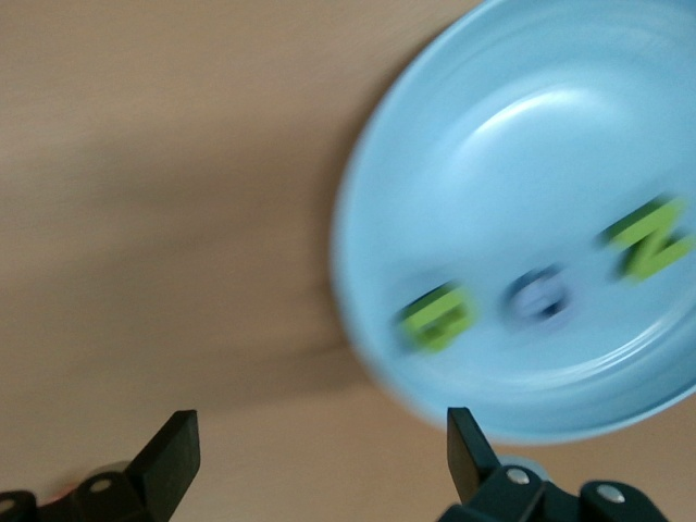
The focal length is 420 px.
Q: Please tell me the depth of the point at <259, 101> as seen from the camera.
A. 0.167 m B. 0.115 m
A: A
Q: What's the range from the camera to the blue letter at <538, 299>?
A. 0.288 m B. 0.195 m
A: B
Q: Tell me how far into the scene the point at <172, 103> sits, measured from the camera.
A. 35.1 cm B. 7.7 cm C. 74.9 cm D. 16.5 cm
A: D
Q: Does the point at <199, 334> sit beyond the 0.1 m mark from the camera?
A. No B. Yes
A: B
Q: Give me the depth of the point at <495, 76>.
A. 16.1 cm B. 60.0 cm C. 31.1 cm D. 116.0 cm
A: A
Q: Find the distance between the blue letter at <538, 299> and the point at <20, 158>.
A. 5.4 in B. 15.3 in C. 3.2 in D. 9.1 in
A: D
